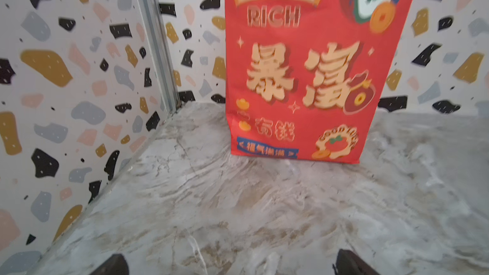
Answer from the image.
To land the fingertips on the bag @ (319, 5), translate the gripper 89 mm to the right, 109 mm up and 192 mm forward.
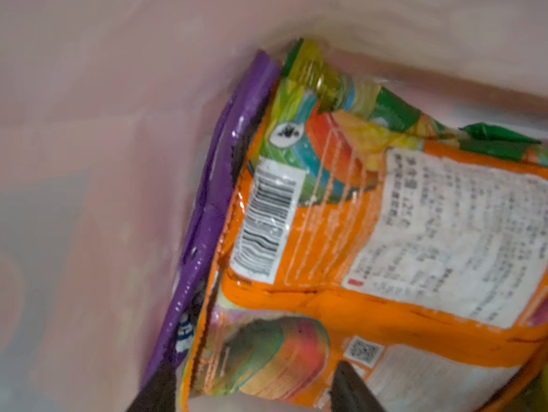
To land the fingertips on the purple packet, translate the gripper 4 mm to the left, 67 mm up and 38 mm forward.
